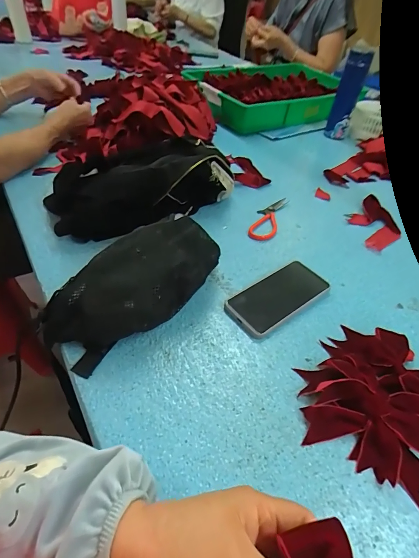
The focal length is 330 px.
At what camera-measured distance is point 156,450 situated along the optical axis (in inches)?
13.45

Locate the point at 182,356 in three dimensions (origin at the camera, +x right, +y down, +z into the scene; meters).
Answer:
(-0.034, 0.100, 0.423)

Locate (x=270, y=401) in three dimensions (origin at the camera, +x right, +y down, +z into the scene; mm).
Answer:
(71, 144, 389)

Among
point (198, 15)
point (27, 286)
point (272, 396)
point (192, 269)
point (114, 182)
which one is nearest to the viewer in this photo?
point (272, 396)

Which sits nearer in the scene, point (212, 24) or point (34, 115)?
point (34, 115)

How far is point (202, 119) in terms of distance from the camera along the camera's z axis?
788 millimetres

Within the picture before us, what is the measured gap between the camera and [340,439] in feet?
1.188

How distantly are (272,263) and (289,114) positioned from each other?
615mm

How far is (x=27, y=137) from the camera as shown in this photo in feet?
2.124

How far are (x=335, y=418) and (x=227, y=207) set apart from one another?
1.434 feet

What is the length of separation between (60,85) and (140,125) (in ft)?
1.001

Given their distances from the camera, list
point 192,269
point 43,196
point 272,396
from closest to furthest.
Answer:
point 272,396 → point 192,269 → point 43,196

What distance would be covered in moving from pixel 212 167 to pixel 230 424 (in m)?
0.446

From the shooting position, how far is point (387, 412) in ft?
1.167

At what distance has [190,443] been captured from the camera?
350 millimetres

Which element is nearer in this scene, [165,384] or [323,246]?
[165,384]

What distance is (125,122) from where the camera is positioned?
717 mm

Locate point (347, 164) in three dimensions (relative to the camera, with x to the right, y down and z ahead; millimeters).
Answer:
(359, -297, 854)

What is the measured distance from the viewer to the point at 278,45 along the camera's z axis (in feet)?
4.532

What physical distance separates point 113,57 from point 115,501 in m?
1.457

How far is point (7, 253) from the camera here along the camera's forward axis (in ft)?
2.684

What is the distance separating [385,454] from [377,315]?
21.0cm
